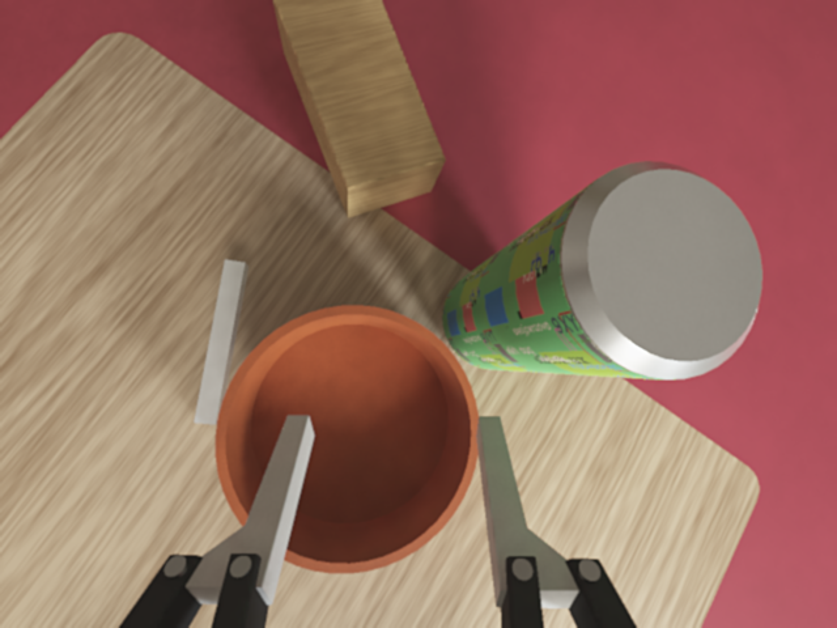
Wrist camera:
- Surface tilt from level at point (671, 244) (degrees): 0
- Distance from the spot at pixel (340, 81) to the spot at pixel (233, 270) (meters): 0.100
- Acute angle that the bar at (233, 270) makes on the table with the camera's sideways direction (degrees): 83
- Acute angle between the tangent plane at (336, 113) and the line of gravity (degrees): 90
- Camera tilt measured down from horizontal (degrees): 79
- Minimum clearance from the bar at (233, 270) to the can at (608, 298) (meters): 0.100
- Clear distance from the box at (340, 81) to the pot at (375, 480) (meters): 0.052
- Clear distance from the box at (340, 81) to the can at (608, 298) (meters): 0.050
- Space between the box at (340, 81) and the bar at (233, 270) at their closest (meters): 0.056
